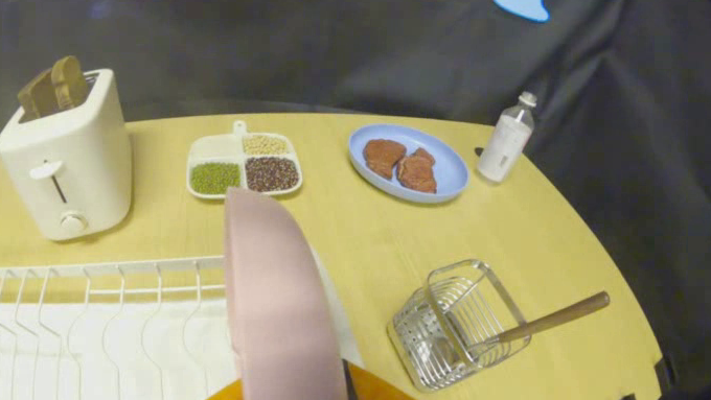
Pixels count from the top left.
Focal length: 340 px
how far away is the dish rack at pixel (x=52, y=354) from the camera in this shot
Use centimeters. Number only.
19.6
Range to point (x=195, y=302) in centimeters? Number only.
29.0
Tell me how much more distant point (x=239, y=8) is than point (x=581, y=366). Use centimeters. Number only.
22.2
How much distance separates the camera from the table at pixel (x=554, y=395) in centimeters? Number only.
29.7
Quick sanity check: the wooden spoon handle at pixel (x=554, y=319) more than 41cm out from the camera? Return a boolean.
false
